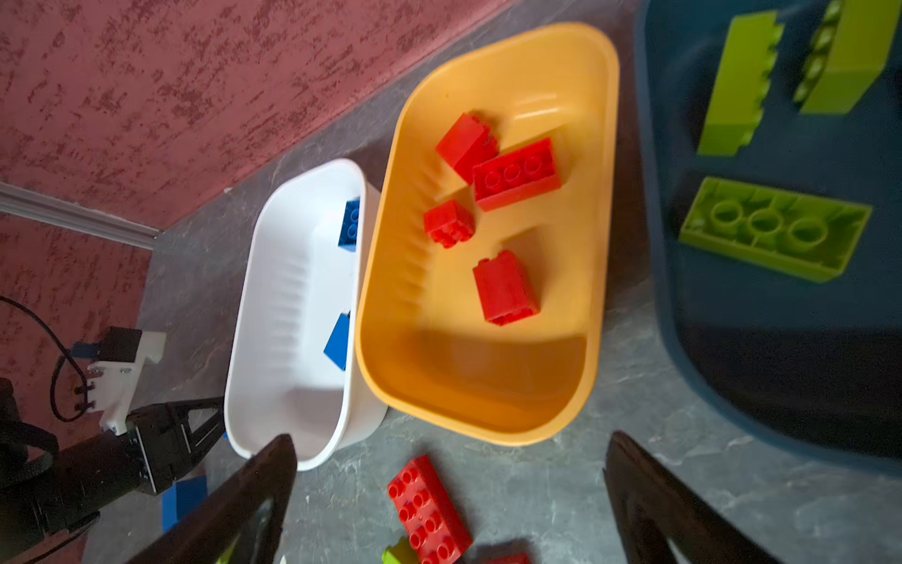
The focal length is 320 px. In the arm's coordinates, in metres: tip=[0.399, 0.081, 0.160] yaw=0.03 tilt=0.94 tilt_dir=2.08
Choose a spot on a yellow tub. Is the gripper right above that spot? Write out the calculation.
Yellow tub: at (496, 382)
Going straight down, the gripper lands at: (527, 428)
Error right in the image ≈ -0.041 m
Error up in the image ≈ 0.022 m
Image right, in the arm's axes = (cos(yaw), sin(yaw)) = (cos(0.03), sin(0.03)) = (1.000, 0.030)
Image up, in the arm's axes = (-sin(yaw), cos(yaw)) = (-0.030, 1.000)
Move = error right × image right + error up × image up = -0.041 × (1.000, 0.030) + 0.022 × (-0.030, 1.000) = (-0.042, 0.021) m
Target = tip + move = (0.399, 0.081) + (-0.042, 0.021) = (0.357, 0.102) m
Length of the move = √((-0.042)² + 0.021²) = 0.047 m
Lined up (within 0.02 m)? 0.047 ≥ 0.02, so no
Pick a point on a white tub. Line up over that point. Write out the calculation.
White tub: at (289, 392)
Going straight down, the gripper lands at: (527, 428)
Error right in the image ≈ -0.278 m
Error up in the image ≈ 0.016 m
Image right, in the arm's axes = (cos(yaw), sin(yaw)) = (cos(0.03), sin(0.03)) = (1.000, 0.030)
Image up, in the arm's axes = (-sin(yaw), cos(yaw)) = (-0.030, 1.000)
Move = error right × image right + error up × image up = -0.278 × (1.000, 0.030) + 0.016 × (-0.030, 1.000) = (-0.278, 0.008) m
Target = tip + move = (0.399, 0.081) + (-0.278, 0.008) = (0.121, 0.089) m
Length of the move = √((-0.278)² + 0.008²) = 0.278 m
Already lined up (within 0.02 m)? 0.278 ≥ 0.02, so no
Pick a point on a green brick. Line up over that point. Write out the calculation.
Green brick: at (787, 231)
Going straight down, the gripper lands at: (527, 428)
Error right in the image ≈ 0.127 m
Error up in the image ≈ 0.086 m
Image right, in the arm's axes = (cos(yaw), sin(yaw)) = (cos(0.03), sin(0.03)) = (1.000, 0.030)
Image up, in the arm's axes = (-sin(yaw), cos(yaw)) = (-0.030, 1.000)
Move = error right × image right + error up × image up = 0.127 × (1.000, 0.030) + 0.086 × (-0.030, 1.000) = (0.124, 0.090) m
Target = tip + move = (0.399, 0.081) + (0.124, 0.090) = (0.523, 0.171) m
Length of the move = √(0.124² + 0.090²) = 0.153 m
Already lined up (within 0.02 m)? 0.153 ≥ 0.02, so no
